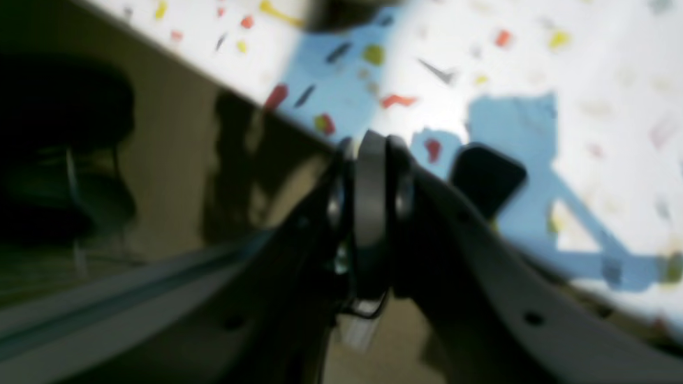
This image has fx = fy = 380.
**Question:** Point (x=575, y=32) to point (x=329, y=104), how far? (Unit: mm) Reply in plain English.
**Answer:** The estimated distance from point (x=329, y=104) to point (x=575, y=32) is 125 mm.

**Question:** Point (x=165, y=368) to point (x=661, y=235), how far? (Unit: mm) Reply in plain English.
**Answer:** The estimated distance from point (x=661, y=235) to point (x=165, y=368) is 200 mm.

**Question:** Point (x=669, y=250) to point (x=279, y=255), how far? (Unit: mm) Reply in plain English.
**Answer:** The estimated distance from point (x=279, y=255) to point (x=669, y=250) is 182 mm.

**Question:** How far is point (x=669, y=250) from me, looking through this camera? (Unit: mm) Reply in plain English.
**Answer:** Looking through the camera, point (x=669, y=250) is about 160 mm away.

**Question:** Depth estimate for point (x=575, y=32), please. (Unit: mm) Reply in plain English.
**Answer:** Point (x=575, y=32) lies at roughly 163 mm from the camera.

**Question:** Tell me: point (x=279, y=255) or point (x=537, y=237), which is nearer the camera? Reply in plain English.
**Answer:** Out of point (x=279, y=255) and point (x=537, y=237), closest to the camera is point (x=279, y=255).

